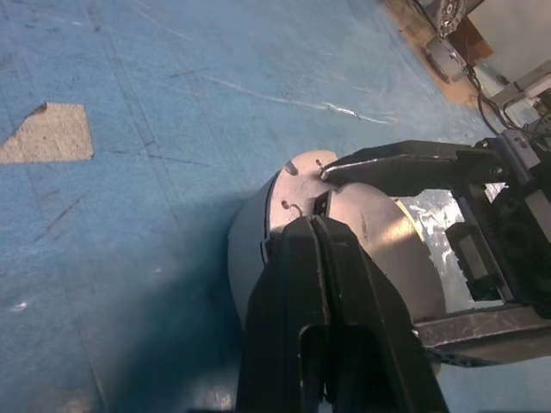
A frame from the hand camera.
**Question:** If I'm looking through this camera, how far away is the surface at (68, 323)? Give it in mm.
**Answer:** 90

**Question:** What's the depth to the surface at (498, 108)? Give it in mm.
**Answer:** 863

**Question:** In terms of distance from the camera, by what margin does the surface at (113, 116) exceed the surface at (502, 335)? Give it in mm.
**Answer:** 34

